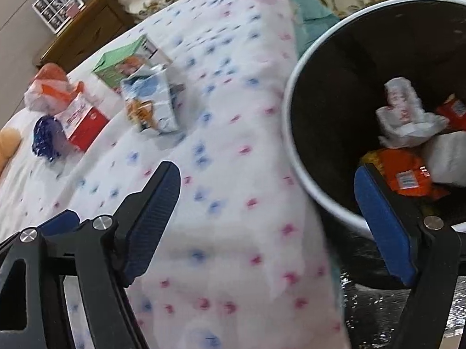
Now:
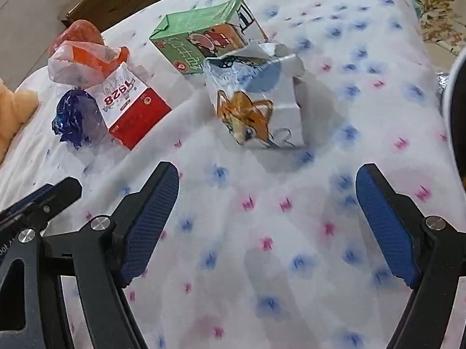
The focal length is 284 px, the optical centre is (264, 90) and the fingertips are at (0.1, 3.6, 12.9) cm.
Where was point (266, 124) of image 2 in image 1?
[151, 116]
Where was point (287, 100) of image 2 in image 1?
[163, 99]
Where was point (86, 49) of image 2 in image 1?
[51, 85]
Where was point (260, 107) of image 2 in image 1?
[146, 105]
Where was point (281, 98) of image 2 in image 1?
[159, 98]
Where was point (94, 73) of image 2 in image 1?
[58, 102]
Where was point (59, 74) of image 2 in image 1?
[33, 104]
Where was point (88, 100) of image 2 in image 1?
[55, 123]
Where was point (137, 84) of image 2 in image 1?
[87, 106]
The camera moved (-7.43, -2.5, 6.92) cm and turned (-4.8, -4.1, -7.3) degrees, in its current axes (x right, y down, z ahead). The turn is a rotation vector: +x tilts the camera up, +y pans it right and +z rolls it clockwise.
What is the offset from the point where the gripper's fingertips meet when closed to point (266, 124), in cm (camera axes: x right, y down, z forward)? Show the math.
Match in image 1: (151, 116)
Lens distortion: too large to triangulate
Depth ≈ 14.4 cm
Right of the camera = (x − centre x) × depth ÷ focal length = (266 − 264) × 14.4 ÷ 284 = 0.1 cm
Down from the camera = (y − centre y) × depth ÷ focal length = (124 − 90) × 14.4 ÷ 284 = 1.7 cm
Offset = (right, down, depth) − fingertips = (0.1, 1.7, 14.4) − (0.1, 3.6, 12.9) = (0.0, -1.9, 1.5) cm
Between the fingers? no
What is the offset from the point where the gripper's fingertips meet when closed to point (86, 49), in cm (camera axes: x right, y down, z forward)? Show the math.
Match in image 1: (51, 85)
Lens distortion: too large to triangulate
Depth ≈ 22.8 cm
Right of the camera ≈ -16.9 cm
Down from the camera ≈ -3.9 cm
Offset = (right, down, depth) − fingertips = (-16.9, -3.9, 22.8) − (0.1, 3.6, 12.9) = (-17.0, -7.5, 9.9) cm
Between the fingers? no
